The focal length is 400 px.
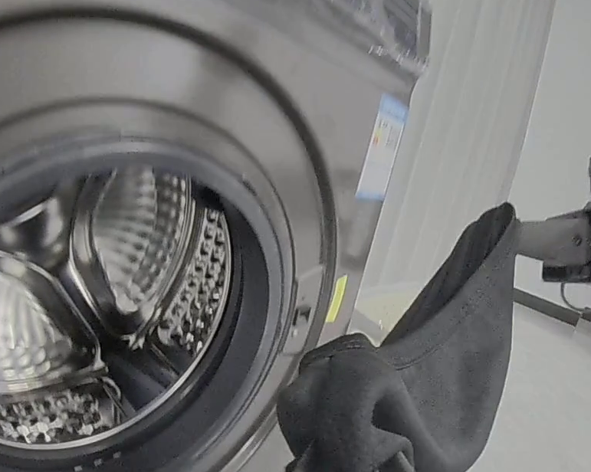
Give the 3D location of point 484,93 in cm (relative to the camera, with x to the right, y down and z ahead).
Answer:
(83.0, -63.9, 157.8)

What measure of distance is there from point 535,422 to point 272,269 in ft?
3.901

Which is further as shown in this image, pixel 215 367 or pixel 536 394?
pixel 536 394

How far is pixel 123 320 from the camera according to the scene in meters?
0.618

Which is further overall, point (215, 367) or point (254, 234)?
point (215, 367)

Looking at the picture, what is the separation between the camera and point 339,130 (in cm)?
36.1

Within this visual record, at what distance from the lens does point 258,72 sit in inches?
10.86

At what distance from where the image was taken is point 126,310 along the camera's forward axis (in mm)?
623

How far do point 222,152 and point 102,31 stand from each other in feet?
0.394

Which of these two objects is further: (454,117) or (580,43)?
(580,43)

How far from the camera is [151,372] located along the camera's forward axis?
0.541 metres

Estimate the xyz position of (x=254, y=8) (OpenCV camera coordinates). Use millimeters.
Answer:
(-31, -154, 247)

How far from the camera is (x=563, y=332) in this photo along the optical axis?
1955mm

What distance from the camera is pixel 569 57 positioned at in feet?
6.599

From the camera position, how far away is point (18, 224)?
17.69 inches

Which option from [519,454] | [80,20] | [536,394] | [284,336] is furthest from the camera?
[536,394]

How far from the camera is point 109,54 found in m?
0.205

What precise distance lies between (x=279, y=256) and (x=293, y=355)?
13.7 cm

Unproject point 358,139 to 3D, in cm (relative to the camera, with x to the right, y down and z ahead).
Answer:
(6.2, -9.7, 38.6)

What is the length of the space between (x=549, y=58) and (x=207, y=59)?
2691mm

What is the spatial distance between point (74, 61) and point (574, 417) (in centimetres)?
160.1

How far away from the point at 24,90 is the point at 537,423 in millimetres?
1432

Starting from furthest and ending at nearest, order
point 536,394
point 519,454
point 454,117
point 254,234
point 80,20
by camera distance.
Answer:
point 454,117 → point 536,394 → point 519,454 → point 254,234 → point 80,20
